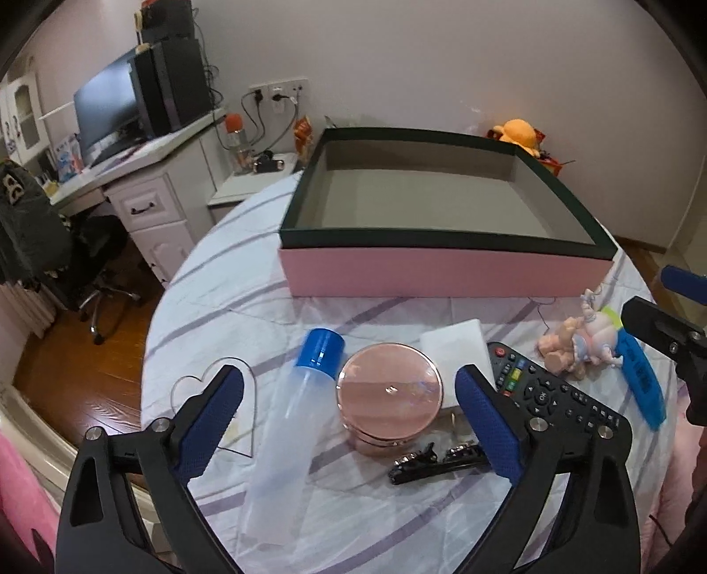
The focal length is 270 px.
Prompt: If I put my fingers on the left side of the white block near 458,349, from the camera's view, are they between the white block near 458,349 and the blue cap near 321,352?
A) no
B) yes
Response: B

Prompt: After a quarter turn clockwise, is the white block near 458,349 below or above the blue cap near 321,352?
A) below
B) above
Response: A

